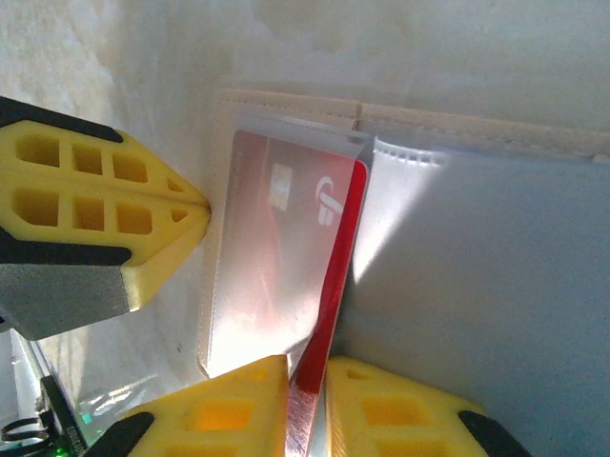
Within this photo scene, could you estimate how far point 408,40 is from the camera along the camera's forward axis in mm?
76

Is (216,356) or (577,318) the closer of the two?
(577,318)

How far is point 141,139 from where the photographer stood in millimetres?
166

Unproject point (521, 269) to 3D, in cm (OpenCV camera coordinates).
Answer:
(3.9, 0.7, 6.7)

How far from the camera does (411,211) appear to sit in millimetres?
80

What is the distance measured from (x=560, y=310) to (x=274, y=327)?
0.243 feet

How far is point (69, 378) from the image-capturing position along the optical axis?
1.072 feet

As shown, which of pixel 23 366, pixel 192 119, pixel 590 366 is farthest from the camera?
pixel 23 366

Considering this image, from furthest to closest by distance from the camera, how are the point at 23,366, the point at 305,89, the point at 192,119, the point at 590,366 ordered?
the point at 23,366 > the point at 192,119 > the point at 305,89 > the point at 590,366

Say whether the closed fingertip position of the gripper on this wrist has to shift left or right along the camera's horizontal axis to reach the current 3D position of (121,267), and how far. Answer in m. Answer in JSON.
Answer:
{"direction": "left", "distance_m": 0.049}

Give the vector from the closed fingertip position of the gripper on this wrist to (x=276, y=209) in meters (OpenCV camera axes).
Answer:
(-0.009, -0.042, 0.015)

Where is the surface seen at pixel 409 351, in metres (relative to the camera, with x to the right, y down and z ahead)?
(0.023, 0.027, 0.084)

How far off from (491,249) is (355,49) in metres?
0.053

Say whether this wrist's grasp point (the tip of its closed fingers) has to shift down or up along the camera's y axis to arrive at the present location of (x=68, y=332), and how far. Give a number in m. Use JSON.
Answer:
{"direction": "down", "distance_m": 0.048}

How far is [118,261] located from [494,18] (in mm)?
100

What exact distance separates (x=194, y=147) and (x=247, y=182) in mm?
34

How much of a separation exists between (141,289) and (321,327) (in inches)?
2.24

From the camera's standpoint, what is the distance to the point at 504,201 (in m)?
0.067

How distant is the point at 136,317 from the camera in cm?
19.8

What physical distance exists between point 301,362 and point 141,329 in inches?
5.15

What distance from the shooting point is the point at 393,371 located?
3.42 inches

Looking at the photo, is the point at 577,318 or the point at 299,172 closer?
the point at 577,318

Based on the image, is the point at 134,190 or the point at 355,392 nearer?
the point at 355,392

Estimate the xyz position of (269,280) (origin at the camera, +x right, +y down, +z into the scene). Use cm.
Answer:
(-1.1, 1.4, 11.3)

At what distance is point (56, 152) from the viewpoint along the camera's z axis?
0.108m

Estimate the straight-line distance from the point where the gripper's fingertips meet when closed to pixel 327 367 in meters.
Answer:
0.009

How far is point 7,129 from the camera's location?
0.323 ft
